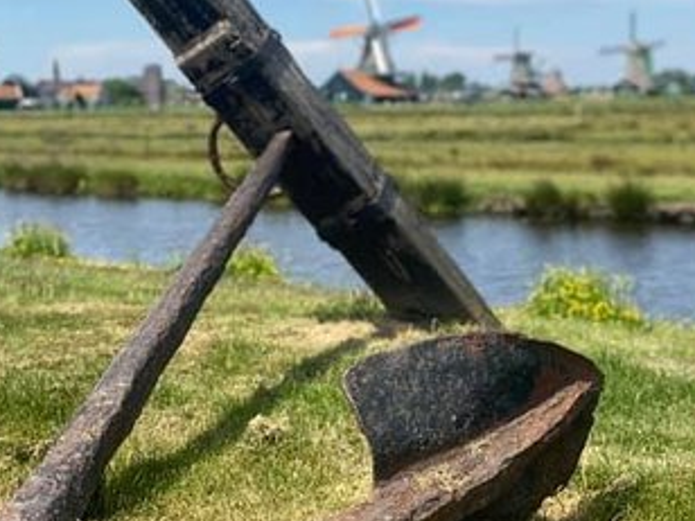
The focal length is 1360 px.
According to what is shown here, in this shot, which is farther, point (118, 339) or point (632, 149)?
point (632, 149)

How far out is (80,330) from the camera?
936cm

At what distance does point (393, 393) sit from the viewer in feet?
16.7

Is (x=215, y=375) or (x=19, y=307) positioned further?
(x=19, y=307)

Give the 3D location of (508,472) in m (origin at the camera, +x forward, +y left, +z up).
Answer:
(4.96, -0.59, -0.77)

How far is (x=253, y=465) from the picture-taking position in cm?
642

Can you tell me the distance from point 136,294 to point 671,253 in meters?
22.9

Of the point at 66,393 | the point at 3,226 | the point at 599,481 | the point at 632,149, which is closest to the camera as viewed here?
the point at 599,481

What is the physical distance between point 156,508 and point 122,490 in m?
0.24

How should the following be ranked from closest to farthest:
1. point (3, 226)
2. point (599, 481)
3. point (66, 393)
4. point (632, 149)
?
point (599, 481) → point (66, 393) → point (3, 226) → point (632, 149)

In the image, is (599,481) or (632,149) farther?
(632,149)

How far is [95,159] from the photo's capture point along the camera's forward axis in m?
58.9

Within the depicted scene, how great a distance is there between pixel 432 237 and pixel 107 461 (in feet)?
11.8

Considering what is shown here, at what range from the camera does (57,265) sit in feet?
48.5

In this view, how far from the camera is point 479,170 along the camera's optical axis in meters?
50.2

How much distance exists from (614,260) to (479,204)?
36.8ft

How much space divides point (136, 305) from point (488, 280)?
1582 centimetres

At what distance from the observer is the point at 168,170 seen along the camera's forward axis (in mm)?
51016

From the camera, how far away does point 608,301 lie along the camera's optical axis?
1500 centimetres

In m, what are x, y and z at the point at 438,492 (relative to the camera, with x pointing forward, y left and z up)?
(4.79, -0.32, -0.81)

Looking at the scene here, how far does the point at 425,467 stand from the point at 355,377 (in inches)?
16.7

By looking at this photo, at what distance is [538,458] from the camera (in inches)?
204

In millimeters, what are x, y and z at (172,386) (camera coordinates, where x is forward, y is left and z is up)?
(7742, 988, -713)
